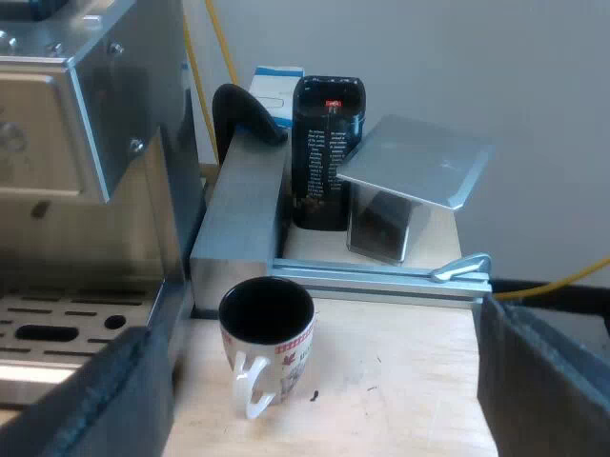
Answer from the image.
### What distance is point 556,353 from the camera at in centimeters? Format: JSON
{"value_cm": 8.8}

### Less than 100 cm from the camera: is that where the rail at 381,278 is? Format: JSON
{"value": true}

### Does the camera see the metal block at 243,214 from a shorter distance than the espresso machine at 86,124? Format: JSON
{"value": false}

### Which of these two is further from the camera: point 530,257, the black bag at 327,152? Format: JSON
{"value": "point 530,257"}

### What's the range from the camera to point 228,69 in centimeters? Format: JSON
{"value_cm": 134.2}

### Which is nearest the camera out of point 264,30 and the stand at 415,162? Format: JSON
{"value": "stand at 415,162"}

### Please report the distance between the lens and point 171,110. Measure in centimeters. Format: JSON
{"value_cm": 52.6}

### Could you work out the distance between the espresso machine at 86,124 and point 530,257 in centimeters? Format: JSON
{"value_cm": 149.3}

